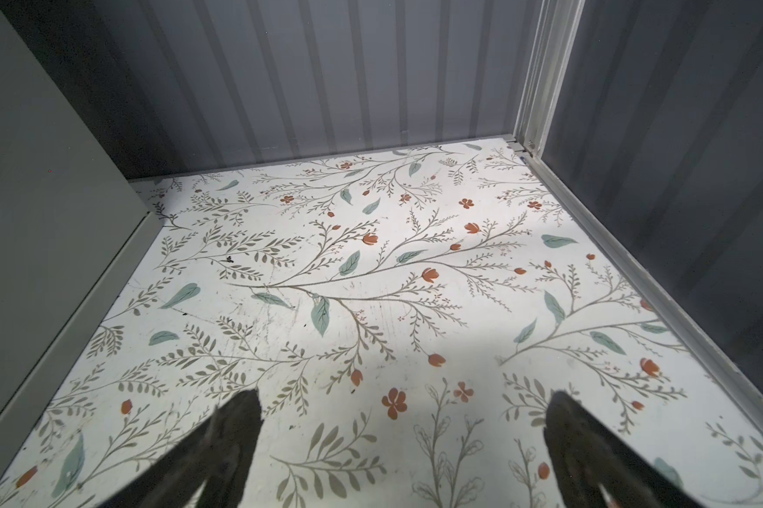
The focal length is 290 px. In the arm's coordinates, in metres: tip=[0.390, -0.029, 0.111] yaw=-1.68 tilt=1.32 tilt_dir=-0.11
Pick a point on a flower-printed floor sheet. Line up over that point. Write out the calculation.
Flower-printed floor sheet: pixel (393, 287)
Going straight down, the gripper lands at: (404, 487)
Offset right in the picture ≈ -0.008 m
Offset up in the picture ≈ 0.130 m
Picture right, in the arm's axes = (cos(yaw), sin(yaw)) = (cos(-1.68), sin(-1.68)) = (-0.109, -0.994)
Picture up, in the arm's axes = (-sin(yaw), cos(yaw)) = (0.994, -0.109)
Move = offset right × picture right + offset up × picture up = -0.008 × (-0.109, -0.994) + 0.130 × (0.994, -0.109) = (0.130, -0.006) m
Target = tip + move = (0.390, -0.029) + (0.130, -0.006) = (0.520, -0.035) m
Length of the move = √(0.130² + (-0.006)²) = 0.130 m
Lined up before moving (within 0.02 m)? 0.130 ≥ 0.02, so no
